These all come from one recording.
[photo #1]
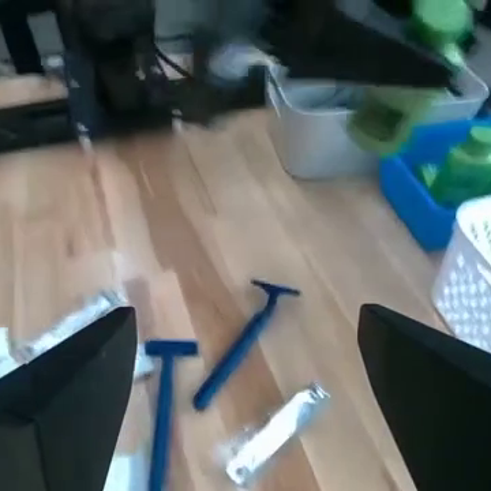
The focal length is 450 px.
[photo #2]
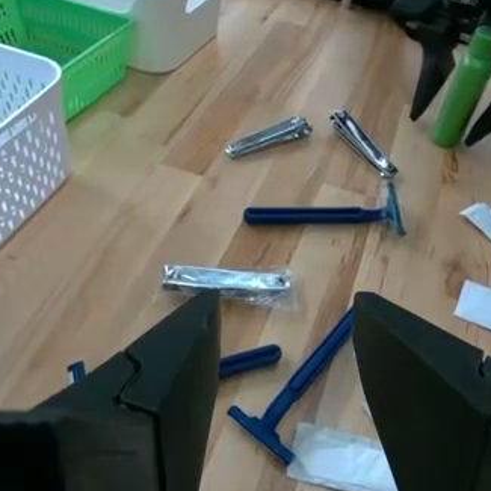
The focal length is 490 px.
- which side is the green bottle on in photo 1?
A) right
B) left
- A) right
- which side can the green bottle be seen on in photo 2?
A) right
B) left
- A) right
